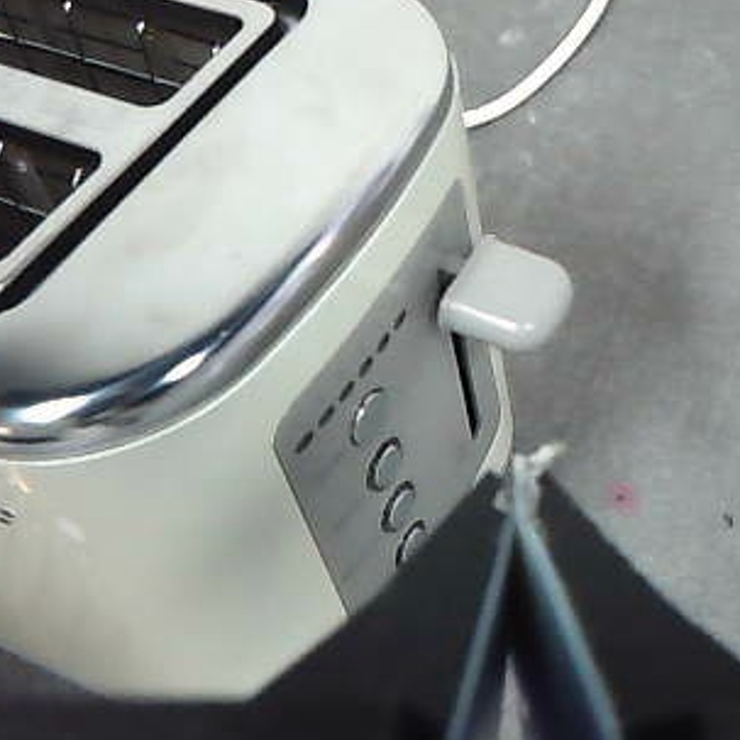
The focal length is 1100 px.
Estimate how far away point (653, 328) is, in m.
0.43
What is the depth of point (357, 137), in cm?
24.1
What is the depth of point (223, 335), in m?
0.21
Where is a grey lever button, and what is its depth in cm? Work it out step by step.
Pixel: (504, 296)
Endpoints: (455, 276), (562, 320)
Apparent size = √((562 − 455)² + (320 − 276)²) = 116 px
True size ≈ 2.9 cm
Depth = focal length × true size ÷ apparent size = 1100 × 2.9 ÷ 116 = 27.5 cm
